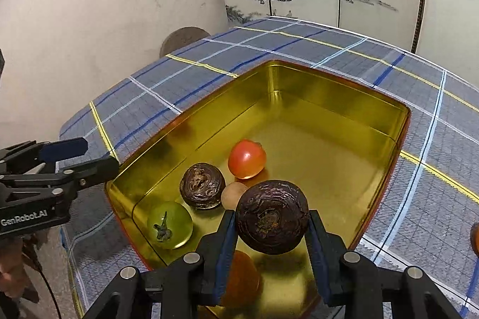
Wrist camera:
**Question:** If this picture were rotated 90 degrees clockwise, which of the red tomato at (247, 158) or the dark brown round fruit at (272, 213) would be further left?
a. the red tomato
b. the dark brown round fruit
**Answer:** b.

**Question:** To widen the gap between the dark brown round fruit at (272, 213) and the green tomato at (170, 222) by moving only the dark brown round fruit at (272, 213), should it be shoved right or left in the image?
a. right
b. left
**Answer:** a.

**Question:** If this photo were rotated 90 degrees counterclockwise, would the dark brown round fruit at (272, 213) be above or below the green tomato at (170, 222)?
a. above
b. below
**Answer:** a.

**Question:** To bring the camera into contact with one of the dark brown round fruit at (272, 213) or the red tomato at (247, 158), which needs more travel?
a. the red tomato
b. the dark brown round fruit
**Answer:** a.

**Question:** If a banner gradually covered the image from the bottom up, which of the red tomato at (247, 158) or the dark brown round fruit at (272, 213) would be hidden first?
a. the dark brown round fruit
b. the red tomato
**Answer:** a.

